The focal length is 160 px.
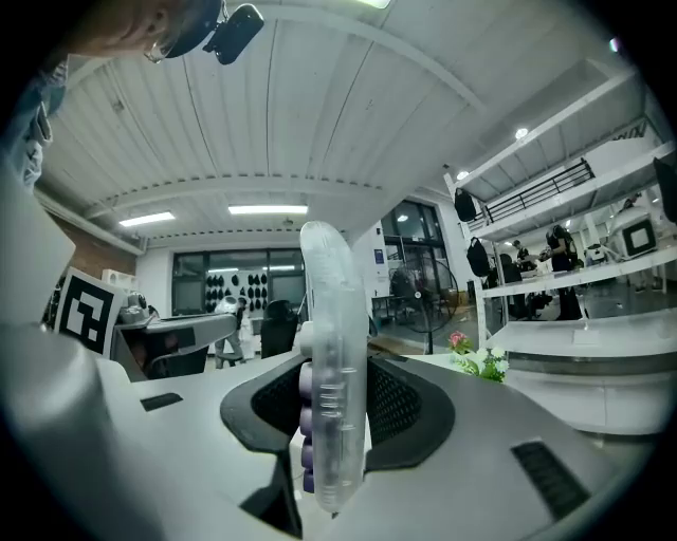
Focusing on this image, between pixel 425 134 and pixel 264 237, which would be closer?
pixel 425 134

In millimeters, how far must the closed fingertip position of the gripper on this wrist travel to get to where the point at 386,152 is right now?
2405

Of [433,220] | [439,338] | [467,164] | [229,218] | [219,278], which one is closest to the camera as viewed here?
[439,338]

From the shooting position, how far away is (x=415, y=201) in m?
6.023

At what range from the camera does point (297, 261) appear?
407.9 centimetres

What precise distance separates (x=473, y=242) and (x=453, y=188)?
0.470m

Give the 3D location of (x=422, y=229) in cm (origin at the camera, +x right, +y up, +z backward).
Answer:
(331.3, 170.6, -583.9)

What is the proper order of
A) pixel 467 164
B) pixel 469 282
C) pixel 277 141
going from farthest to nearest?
1. pixel 469 282
2. pixel 467 164
3. pixel 277 141

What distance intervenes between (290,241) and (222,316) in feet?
13.001

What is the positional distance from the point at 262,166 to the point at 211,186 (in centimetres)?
78.8

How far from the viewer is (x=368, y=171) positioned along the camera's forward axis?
2.113 meters

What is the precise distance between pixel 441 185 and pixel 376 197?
5.104 m

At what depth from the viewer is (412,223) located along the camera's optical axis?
225.95 inches

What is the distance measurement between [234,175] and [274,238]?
202.5 centimetres

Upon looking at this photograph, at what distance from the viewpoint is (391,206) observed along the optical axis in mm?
2700

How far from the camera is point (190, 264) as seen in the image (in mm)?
3182

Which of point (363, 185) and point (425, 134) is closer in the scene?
point (425, 134)

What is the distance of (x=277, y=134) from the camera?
53.02 inches

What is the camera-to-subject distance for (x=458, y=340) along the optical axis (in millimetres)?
543

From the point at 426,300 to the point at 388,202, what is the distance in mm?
1826

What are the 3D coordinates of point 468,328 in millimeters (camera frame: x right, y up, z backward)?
(2325, -1011, -2341)

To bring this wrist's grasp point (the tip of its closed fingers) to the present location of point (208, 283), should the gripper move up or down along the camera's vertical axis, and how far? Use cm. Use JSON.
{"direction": "down", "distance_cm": 22.5}

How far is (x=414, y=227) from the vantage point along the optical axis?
5.716 meters

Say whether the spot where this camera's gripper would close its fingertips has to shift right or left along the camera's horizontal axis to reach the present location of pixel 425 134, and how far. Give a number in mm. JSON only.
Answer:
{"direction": "right", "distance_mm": 1050}

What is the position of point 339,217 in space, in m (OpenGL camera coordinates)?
(-0.015, 1.225, -3.411)

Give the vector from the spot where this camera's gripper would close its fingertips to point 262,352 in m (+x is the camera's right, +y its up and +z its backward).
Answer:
(-0.538, -0.516, -0.892)

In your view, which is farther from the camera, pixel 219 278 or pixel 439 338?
pixel 219 278
